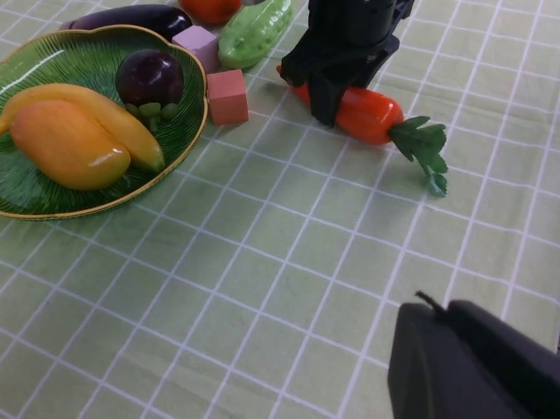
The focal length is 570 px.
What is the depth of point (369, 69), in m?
0.479
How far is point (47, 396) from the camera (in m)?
0.398
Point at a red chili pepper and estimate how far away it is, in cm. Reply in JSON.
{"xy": [364, 113], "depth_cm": 47.6}
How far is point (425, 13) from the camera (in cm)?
60.5
